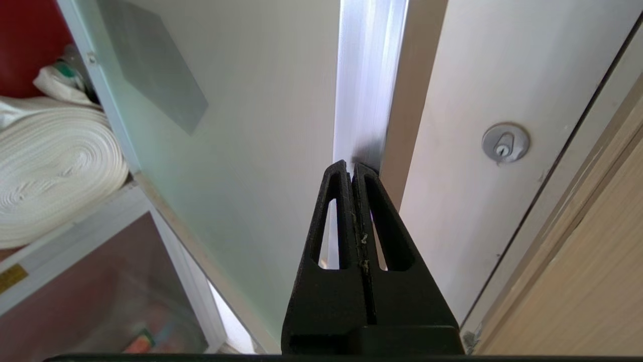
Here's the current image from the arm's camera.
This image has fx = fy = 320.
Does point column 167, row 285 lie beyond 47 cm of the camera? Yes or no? Yes.
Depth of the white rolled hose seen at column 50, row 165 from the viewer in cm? About 56.3 cm.
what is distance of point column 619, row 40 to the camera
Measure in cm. About 25.0 cm.
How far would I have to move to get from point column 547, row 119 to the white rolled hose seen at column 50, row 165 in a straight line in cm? About 73.2 cm.
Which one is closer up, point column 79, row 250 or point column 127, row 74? Point column 127, row 74.
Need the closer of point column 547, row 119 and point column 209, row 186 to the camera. Point column 547, row 119.
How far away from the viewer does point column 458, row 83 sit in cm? About 33.3 cm.
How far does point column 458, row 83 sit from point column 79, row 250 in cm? About 70.0 cm.
